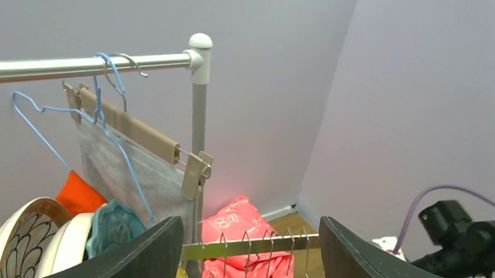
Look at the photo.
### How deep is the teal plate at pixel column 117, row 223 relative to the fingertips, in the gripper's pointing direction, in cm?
approximately 6.6 centimetres

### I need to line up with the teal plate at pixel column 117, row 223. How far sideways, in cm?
11.7 centimetres left

